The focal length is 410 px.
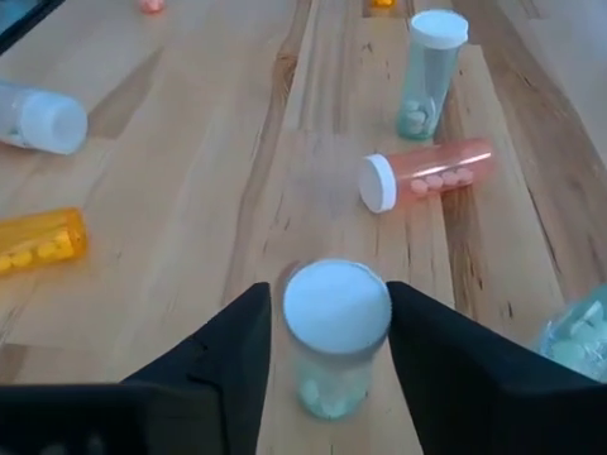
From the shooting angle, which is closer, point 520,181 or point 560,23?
point 520,181

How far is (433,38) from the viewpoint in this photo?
0.623ft

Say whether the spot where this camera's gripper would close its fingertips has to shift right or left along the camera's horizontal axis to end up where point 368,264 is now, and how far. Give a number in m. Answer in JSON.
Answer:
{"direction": "right", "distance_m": 0.019}

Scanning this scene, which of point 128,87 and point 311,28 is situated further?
point 311,28

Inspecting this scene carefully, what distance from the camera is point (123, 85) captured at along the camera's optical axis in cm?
27.6

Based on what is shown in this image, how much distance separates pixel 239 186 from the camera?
0.210m

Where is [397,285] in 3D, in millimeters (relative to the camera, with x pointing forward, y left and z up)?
(102, -23, -14)

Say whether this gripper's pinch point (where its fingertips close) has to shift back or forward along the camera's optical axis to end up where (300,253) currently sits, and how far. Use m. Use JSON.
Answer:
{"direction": "forward", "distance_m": 0.073}

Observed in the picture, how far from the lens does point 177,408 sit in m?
0.042

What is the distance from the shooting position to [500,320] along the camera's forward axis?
0.160 meters

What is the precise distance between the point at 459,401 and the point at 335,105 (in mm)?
216

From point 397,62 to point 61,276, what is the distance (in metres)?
0.249

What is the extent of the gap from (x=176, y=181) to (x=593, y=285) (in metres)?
0.198

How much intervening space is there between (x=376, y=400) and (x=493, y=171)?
0.453 ft

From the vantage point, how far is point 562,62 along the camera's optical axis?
0.938 feet

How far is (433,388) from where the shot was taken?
0.254 feet

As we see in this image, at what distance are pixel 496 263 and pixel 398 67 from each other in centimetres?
16.7

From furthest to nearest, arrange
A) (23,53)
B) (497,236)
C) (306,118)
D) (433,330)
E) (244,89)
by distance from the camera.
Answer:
1. (23,53)
2. (244,89)
3. (306,118)
4. (497,236)
5. (433,330)

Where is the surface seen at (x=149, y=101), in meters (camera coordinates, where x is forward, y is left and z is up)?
(0.263, 0.100, 0.082)

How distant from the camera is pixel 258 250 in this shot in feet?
0.601

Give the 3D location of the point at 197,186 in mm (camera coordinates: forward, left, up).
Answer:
(211, 55, 21)

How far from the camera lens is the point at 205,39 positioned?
0.318 metres

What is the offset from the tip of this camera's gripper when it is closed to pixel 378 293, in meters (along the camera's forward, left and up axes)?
(-0.010, -0.009, 0.003)

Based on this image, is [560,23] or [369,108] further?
[560,23]

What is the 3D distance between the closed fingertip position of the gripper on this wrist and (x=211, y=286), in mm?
78

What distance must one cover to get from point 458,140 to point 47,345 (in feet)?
0.686

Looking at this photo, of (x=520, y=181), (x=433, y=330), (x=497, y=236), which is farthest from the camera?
(x=520, y=181)
